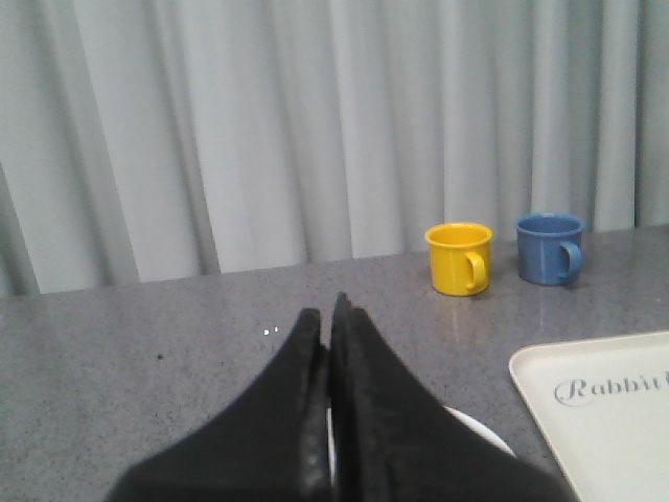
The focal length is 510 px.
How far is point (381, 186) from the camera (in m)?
0.72
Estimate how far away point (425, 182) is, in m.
0.73
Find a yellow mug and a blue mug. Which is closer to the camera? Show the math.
Yellow mug: pixel (458, 245), depth ~ 63.7 cm
Blue mug: pixel (549, 235), depth ~ 57.8 cm
Comparison: 57.8 < 63.7
Closer: blue mug
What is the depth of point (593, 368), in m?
0.45
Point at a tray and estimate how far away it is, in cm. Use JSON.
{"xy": [596, 394], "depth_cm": 41.4}
